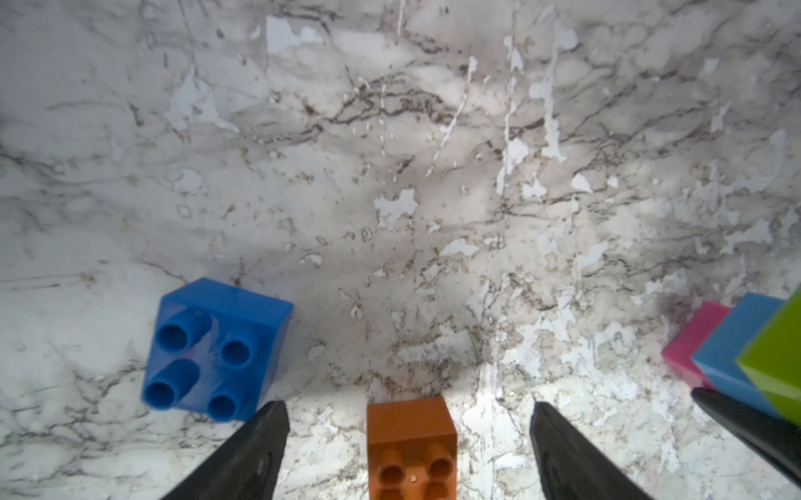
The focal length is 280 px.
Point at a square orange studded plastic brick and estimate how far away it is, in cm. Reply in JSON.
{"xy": [410, 428], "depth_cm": 9.8}
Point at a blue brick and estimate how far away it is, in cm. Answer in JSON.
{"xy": [221, 327], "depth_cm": 8.5}
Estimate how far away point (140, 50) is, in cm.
8.5
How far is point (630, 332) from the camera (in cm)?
12.8
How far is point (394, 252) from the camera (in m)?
0.107
